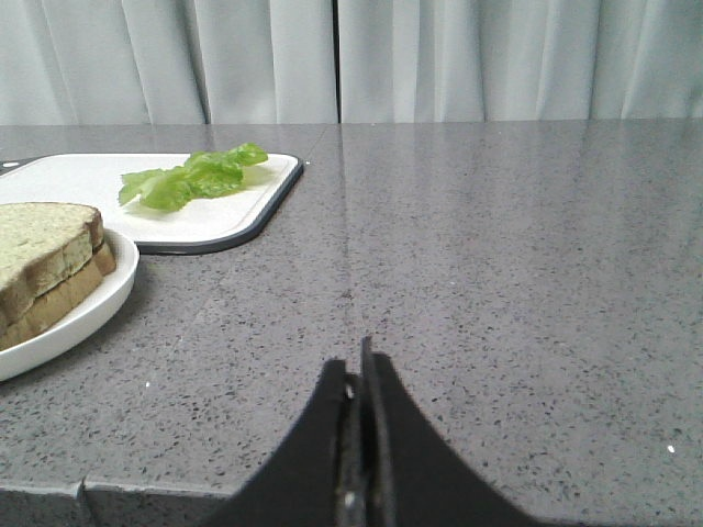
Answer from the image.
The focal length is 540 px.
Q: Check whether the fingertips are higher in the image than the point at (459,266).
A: no
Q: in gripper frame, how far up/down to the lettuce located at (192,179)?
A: 1.6 in down
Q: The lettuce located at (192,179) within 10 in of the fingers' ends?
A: no
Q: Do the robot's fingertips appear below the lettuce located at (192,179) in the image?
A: yes
